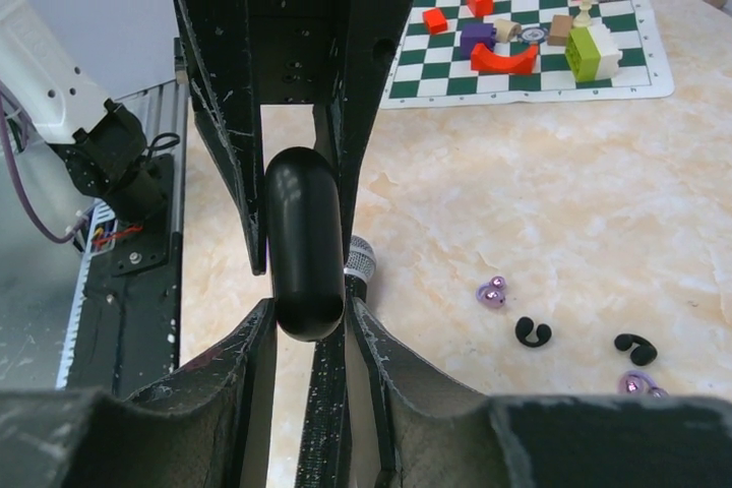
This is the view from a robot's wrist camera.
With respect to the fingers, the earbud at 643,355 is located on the right.
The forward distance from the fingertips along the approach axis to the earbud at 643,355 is 7 cm.
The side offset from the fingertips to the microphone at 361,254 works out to 4 cm right.
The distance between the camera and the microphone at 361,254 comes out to 39 cm.
